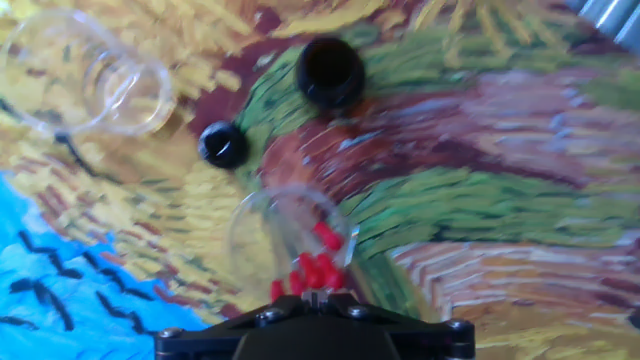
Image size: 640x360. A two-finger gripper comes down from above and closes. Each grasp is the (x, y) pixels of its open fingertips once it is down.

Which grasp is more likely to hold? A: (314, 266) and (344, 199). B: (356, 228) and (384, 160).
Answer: A

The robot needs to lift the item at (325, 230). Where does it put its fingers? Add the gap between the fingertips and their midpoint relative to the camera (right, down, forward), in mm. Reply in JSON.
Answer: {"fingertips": [[319, 251], [336, 212]], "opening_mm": 33, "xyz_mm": [4, 44, 356]}

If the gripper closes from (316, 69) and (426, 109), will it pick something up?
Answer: No

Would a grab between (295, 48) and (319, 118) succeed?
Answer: Yes

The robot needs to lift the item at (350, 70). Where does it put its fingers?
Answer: [[283, 81], [377, 73]]

